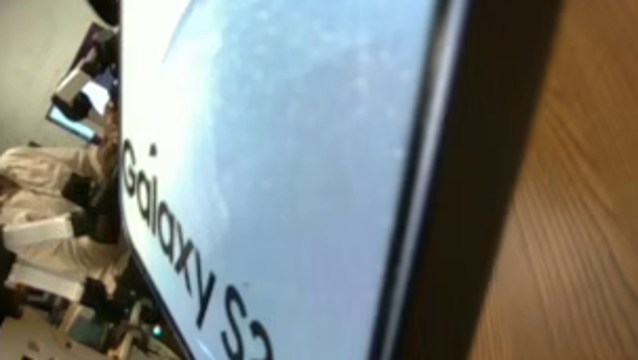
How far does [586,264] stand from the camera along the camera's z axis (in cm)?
55.5

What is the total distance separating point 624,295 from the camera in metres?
0.51

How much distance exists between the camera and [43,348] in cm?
39.6

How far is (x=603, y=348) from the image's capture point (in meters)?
0.50

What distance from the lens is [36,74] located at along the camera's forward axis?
333.3cm

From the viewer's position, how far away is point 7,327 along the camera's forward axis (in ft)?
1.28
